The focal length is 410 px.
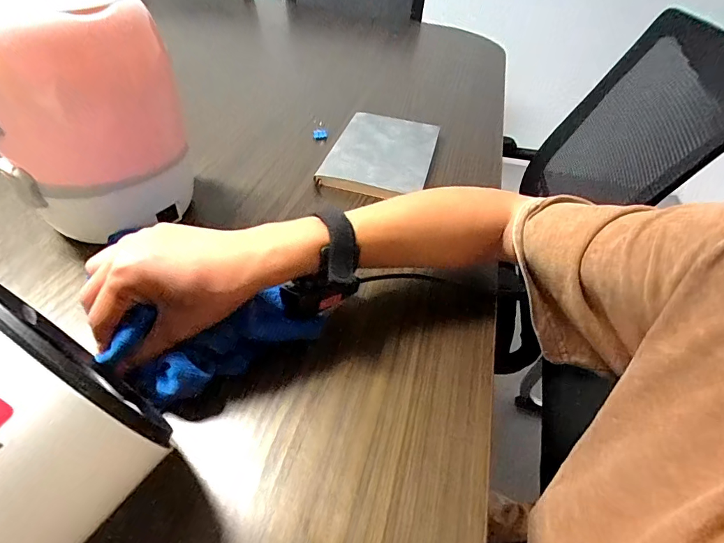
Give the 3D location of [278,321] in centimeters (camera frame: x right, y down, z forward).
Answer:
(-7.1, 4.3, 35.4)

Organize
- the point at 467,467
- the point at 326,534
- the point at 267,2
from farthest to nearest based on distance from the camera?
1. the point at 267,2
2. the point at 467,467
3. the point at 326,534

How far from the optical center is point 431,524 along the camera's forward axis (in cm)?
28.4

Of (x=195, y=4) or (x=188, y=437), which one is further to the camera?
(x=195, y=4)

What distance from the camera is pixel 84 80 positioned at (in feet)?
1.146

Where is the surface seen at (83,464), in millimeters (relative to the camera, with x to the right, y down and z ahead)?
(-127, 88, 188)

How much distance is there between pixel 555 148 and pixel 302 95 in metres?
1.103

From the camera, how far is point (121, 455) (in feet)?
0.651

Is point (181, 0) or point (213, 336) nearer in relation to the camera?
point (213, 336)

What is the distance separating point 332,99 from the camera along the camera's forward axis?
5.226ft

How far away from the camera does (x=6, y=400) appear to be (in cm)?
16.4

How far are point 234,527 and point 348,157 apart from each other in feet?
1.536

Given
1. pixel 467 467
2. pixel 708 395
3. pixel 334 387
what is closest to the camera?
pixel 708 395

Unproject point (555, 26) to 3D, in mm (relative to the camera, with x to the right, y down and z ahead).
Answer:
(389, -493, 830)

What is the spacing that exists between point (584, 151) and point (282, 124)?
134.3 cm

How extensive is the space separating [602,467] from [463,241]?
0.202 m

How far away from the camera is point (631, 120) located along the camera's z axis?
31.99 inches

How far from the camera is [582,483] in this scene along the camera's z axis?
31.0 cm

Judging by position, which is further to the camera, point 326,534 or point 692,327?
point 326,534

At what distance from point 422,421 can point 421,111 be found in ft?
4.382

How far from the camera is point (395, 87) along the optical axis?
1.408 m

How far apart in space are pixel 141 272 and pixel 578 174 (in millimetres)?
954

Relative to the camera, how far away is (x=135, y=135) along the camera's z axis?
0.403m
